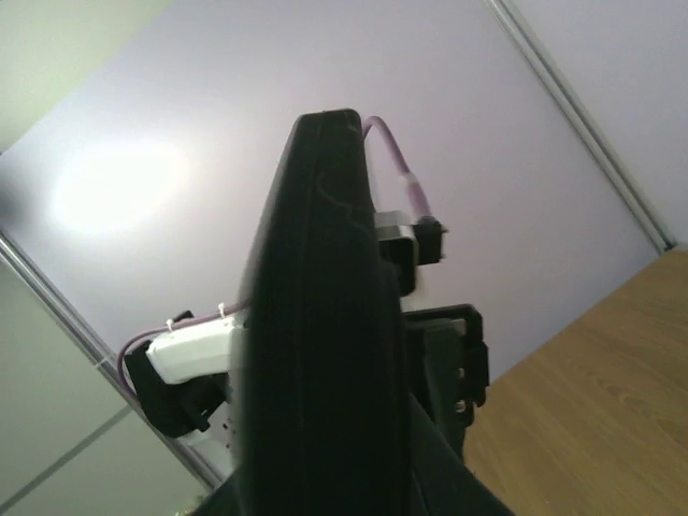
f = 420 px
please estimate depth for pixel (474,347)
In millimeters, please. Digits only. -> 252
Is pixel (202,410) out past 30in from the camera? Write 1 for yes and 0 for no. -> 0
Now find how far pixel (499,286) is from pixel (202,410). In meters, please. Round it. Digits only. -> 0.60
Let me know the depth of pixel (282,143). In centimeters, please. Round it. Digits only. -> 81
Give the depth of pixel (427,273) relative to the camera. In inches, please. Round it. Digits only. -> 33
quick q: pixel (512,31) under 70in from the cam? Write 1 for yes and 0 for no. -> 1
